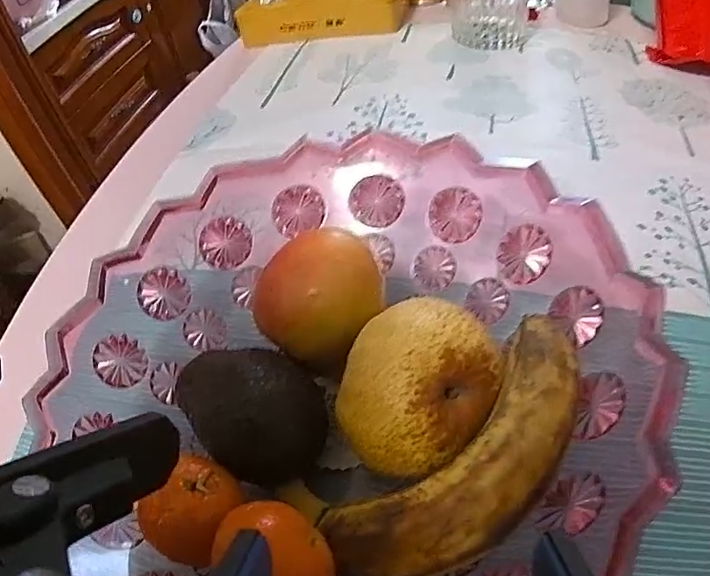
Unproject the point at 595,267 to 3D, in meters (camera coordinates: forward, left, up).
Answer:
(0.215, -0.102, 0.012)

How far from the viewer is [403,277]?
0.280m

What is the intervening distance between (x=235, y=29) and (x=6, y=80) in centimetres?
92.3

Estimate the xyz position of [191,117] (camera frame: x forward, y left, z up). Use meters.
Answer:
(0.492, 0.159, 0.172)

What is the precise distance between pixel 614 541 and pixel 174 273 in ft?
0.790

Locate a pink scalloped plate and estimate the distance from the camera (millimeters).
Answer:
[628,323], 193 millimeters

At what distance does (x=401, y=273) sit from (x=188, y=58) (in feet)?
5.382

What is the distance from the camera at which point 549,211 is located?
0.775ft

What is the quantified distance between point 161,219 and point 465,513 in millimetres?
216

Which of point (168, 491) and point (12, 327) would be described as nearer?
point (168, 491)

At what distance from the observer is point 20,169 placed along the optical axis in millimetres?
1095

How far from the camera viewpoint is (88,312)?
251 mm

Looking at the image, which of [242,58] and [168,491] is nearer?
[168,491]

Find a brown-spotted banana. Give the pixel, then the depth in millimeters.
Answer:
(488, 472), 166 millimeters

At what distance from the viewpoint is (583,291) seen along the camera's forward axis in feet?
0.714

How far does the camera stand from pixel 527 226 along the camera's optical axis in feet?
0.805

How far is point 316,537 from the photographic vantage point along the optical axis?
17.0cm

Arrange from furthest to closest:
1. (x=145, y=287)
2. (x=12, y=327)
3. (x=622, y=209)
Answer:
1. (x=12, y=327)
2. (x=622, y=209)
3. (x=145, y=287)

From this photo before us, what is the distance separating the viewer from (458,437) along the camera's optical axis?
18.8 cm
